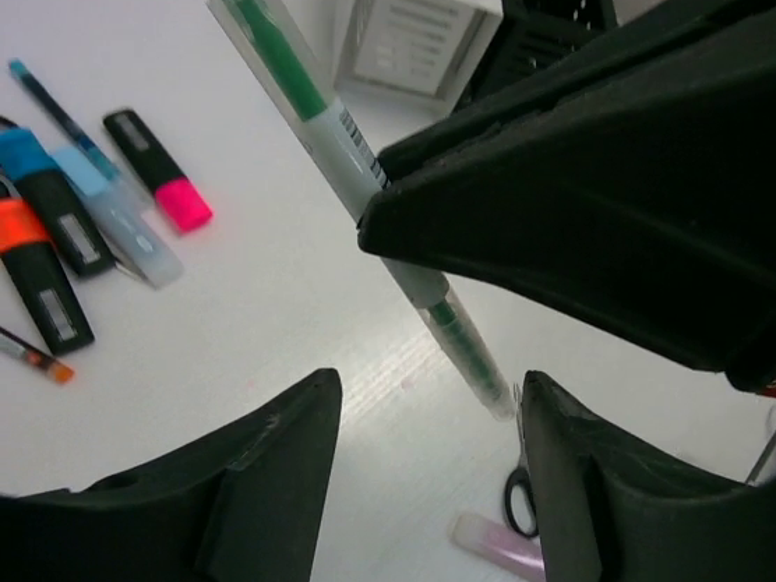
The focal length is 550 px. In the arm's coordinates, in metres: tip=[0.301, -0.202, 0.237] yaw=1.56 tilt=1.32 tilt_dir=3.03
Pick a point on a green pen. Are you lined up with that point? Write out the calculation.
Green pen: pixel (249, 10)
Where the gripper would land if lowered straight down: (428, 380)
Offset right in the picture: about -0.053 m
Offset up in the picture: about 0.024 m
Picture right, in the arm's axes = (cos(yaw), sin(yaw)) = (cos(1.56), sin(1.56)) = (0.011, 1.000)
Picture up, in the arm's axes = (-sin(yaw), cos(yaw)) = (-1.000, 0.011)
Move = offset right * picture right + offset up * picture up = -0.053 * (0.011, 1.000) + 0.024 * (-1.000, 0.011) = (-0.025, -0.053) m
Goal = tip + move = (0.301, -0.202) + (-0.025, -0.053) = (0.276, -0.255) m
Distance to move = sqrt((-0.025)^2 + (-0.053)^2) = 0.059 m
Lined up (within 0.02 m)? 0.059 >= 0.02, so no
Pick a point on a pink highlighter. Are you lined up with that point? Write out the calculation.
Pink highlighter: pixel (177, 198)
Where the gripper would land if lowered straight down: (428, 380)
Offset right in the picture: about -0.115 m
Offset up in the picture: about 0.187 m
Picture right, in the arm's axes = (cos(yaw), sin(yaw)) = (cos(1.56), sin(1.56)) = (0.011, 1.000)
Picture up, in the arm's axes = (-sin(yaw), cos(yaw)) = (-1.000, 0.011)
Move = offset right * picture right + offset up * picture up = -0.115 * (0.011, 1.000) + 0.187 * (-1.000, 0.011) = (-0.188, -0.113) m
Goal = tip + move = (0.301, -0.202) + (-0.188, -0.113) = (0.113, -0.315) m
Distance to move = sqrt((-0.188)^2 + (-0.113)^2) = 0.219 m
Lined up (within 0.02 m)? 0.219 >= 0.02, so no
